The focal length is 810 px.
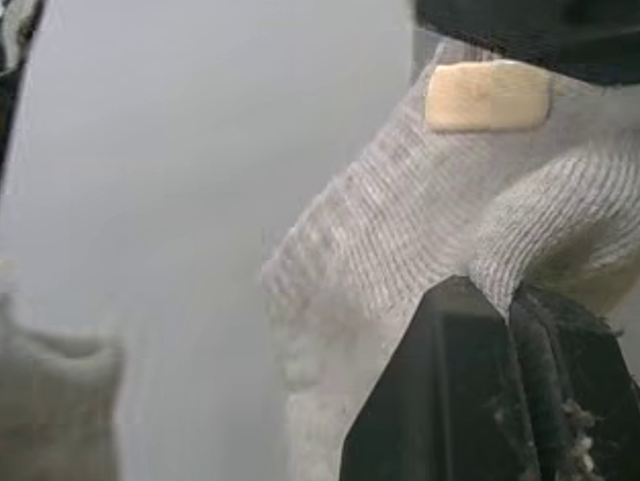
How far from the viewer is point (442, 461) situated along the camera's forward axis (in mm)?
64

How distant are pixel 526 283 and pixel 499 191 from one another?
0.02 metres

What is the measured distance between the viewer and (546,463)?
2.55 inches

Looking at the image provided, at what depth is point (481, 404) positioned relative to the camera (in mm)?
69

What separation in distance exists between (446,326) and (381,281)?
0.178ft

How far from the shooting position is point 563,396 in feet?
0.23

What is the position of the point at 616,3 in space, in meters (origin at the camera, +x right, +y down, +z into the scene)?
(0.036, -0.029, 0.094)

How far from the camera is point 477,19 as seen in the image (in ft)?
0.37

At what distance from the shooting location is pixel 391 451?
6.9cm

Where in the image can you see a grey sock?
[467,217]

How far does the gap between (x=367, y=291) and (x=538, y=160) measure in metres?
0.04

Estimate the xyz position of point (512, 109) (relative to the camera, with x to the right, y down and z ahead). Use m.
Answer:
(0.029, -0.019, 0.116)

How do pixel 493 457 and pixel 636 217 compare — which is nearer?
pixel 493 457

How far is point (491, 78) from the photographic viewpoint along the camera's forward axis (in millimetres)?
119

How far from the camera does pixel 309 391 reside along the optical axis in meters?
0.14

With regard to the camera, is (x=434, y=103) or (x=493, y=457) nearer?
(x=493, y=457)

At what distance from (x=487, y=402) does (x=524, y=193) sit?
41 millimetres
